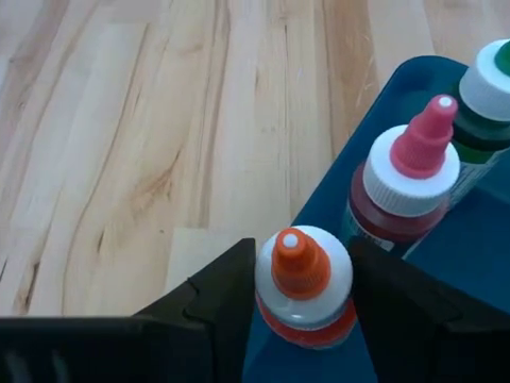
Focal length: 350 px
> In this photo, which way should my eyes move to go from the white cap at 503,97 to the red-capped food coloring bottle at 404,180, right or left?
left
> If the white cap at 503,97 started tipping sideways toward the red-capped food coloring bottle at 404,180, which side of the white cap at 503,97, right or left as the camera sees it, would need a brace?
left
